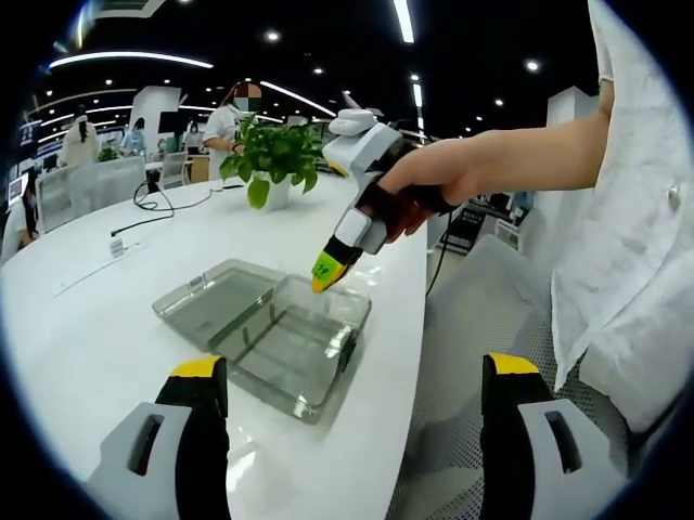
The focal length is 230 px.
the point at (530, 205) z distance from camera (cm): 202
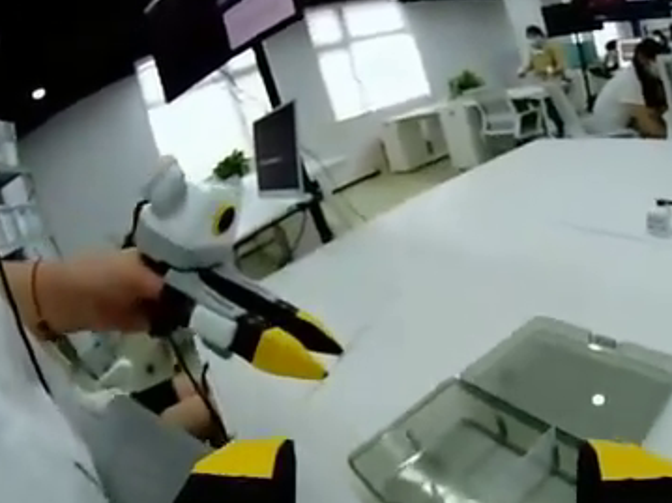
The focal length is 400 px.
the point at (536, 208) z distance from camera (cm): 68
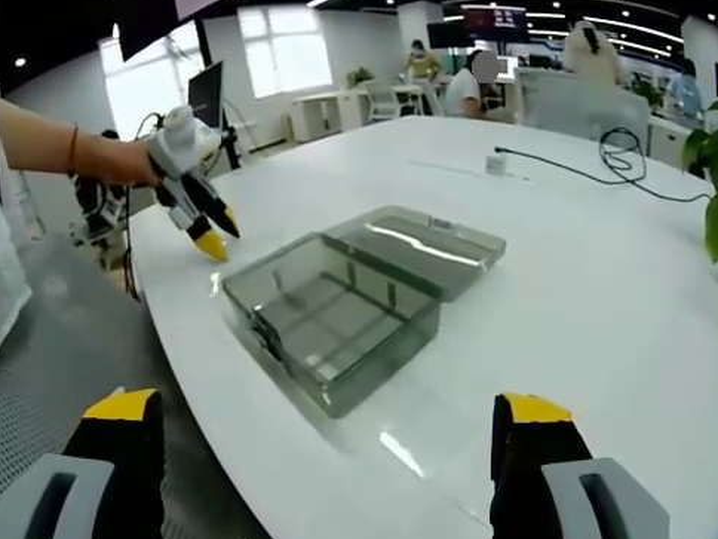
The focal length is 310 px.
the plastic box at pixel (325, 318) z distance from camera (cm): 28
